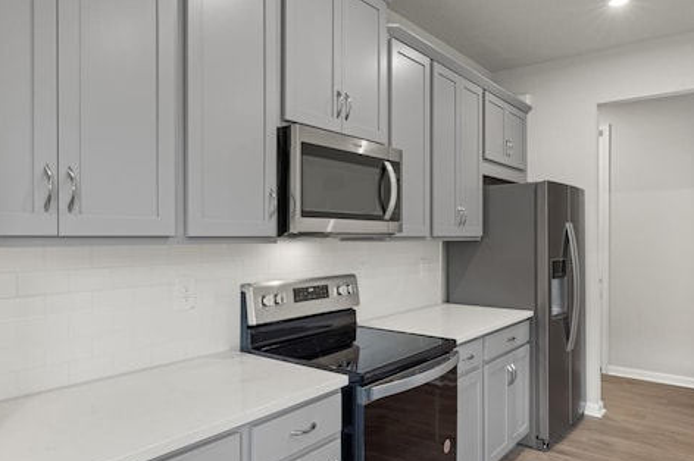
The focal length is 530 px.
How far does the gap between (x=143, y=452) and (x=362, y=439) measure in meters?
0.85

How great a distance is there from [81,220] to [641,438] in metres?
3.83

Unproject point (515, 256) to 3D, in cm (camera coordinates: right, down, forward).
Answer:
(111, 17, 357)

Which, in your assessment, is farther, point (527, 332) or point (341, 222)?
point (527, 332)

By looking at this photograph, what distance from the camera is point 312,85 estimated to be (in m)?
2.12

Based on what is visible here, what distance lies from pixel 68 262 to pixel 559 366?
3132 mm

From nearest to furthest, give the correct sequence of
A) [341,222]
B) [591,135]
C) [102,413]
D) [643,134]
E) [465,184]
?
[102,413] < [341,222] < [465,184] < [591,135] < [643,134]

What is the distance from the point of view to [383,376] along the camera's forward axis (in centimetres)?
192

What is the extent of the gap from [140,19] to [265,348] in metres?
1.33

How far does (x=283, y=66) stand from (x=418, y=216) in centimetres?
122

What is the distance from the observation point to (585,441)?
142 inches

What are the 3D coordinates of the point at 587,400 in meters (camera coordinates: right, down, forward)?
(1.82, 1.29, 4.11)

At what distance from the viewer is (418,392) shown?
2089mm

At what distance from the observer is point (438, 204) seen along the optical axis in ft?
10.1

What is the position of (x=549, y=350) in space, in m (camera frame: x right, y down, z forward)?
(1.29, 0.77, 3.47)

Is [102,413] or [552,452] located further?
[552,452]

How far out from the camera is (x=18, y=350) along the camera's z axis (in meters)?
1.48

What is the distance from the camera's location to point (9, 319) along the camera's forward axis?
4.80 ft

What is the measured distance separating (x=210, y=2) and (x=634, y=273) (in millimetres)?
4832

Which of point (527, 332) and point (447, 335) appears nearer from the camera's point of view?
point (447, 335)

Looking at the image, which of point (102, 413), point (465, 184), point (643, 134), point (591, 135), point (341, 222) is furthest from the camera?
point (643, 134)

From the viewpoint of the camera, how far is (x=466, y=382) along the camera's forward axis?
8.77 feet

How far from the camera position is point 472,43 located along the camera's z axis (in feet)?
12.7
